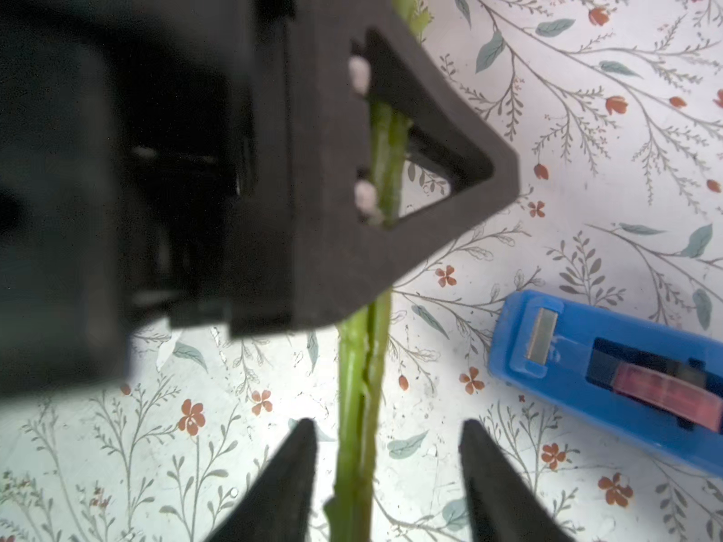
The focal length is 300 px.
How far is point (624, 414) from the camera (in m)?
0.14
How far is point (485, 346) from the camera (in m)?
0.19
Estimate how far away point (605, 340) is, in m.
0.16
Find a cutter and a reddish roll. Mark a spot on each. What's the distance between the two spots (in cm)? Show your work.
Cutter: pixel (541, 334), depth ≈ 15.2 cm
Reddish roll: pixel (662, 394), depth ≈ 13.1 cm
Offset across the image ≈ 4.7 cm
Depth offset = 15.2 - 13.1 = 2.1 cm
Distance = sqrt(offset across the image^2 + depth offset^2) = sqrt(4.7^2 + 2.1^2) = 5.1 cm
